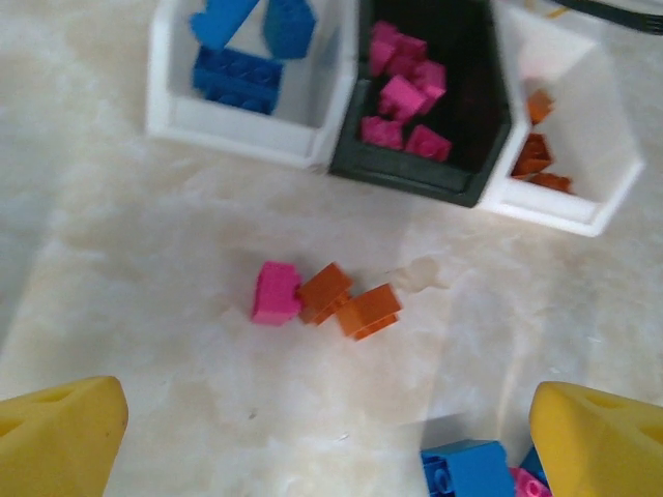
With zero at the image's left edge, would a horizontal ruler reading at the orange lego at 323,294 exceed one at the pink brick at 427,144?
no
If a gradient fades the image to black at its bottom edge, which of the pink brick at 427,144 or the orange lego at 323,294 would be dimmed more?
the orange lego
